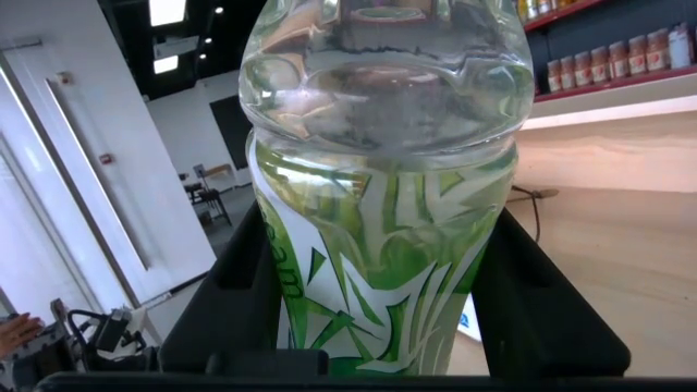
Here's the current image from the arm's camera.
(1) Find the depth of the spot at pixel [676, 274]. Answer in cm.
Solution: That's 42.3 cm.
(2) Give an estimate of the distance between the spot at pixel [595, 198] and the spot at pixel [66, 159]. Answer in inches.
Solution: About 143.3 in, straight-line.
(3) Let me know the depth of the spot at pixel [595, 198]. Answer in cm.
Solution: 66.9 cm, roughly.
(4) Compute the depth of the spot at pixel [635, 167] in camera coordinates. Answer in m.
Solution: Somewhere near 0.632 m.
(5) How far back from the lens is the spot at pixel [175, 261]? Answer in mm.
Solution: The spot at pixel [175, 261] sits about 3357 mm away.
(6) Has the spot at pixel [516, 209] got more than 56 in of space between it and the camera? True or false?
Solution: False.
